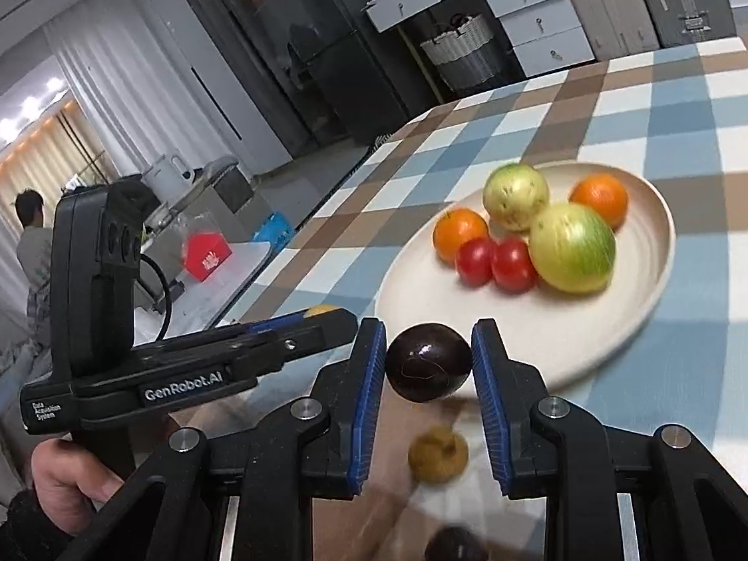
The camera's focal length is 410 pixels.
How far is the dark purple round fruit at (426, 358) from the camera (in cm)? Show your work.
Physical size ~ 2.5 cm
Opposite edges: (416, 325), (440, 398)
Size in pixels = sqrt((440 - 416)**2 + (398 - 325)**2) = 77 px
Depth = focal length * physical size / size in pixels = 410 * 2.5 / 77 = 13.3 cm
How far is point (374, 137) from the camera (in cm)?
245.2
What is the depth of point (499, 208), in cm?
28.1
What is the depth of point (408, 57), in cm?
217.3
